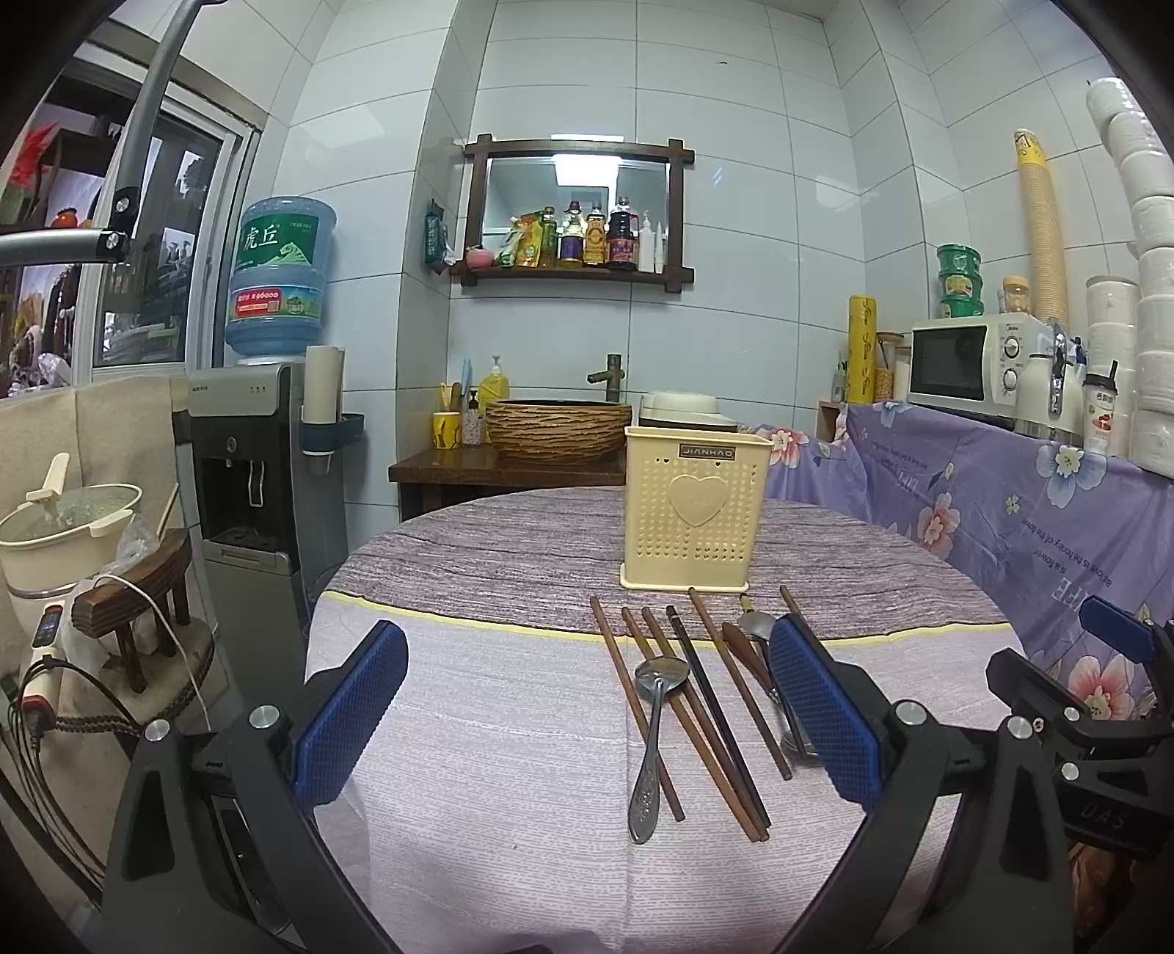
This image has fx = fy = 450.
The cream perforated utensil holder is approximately 13 cm in width.
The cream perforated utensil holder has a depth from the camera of 41 cm.
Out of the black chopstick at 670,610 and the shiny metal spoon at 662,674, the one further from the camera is the black chopstick.
